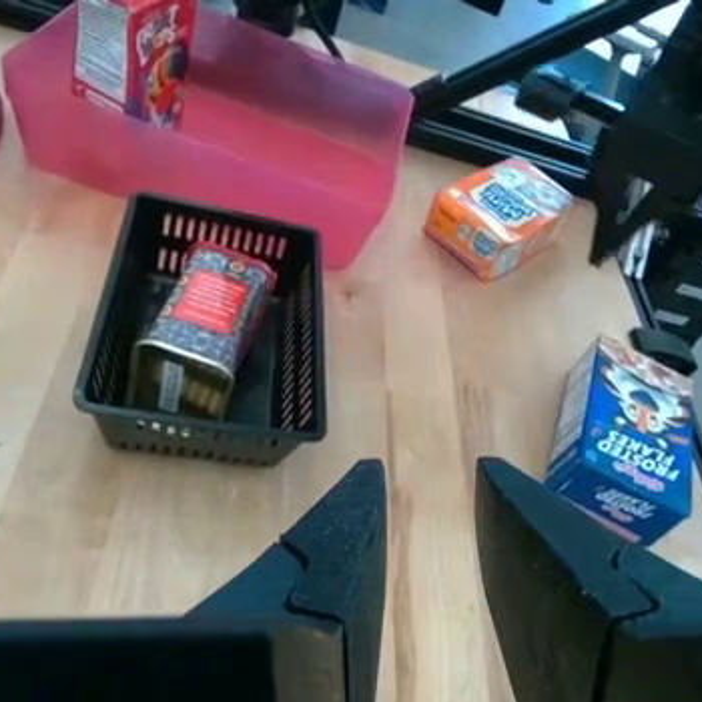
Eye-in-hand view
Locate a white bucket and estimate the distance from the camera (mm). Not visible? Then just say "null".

null

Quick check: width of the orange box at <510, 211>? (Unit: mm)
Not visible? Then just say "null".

82mm

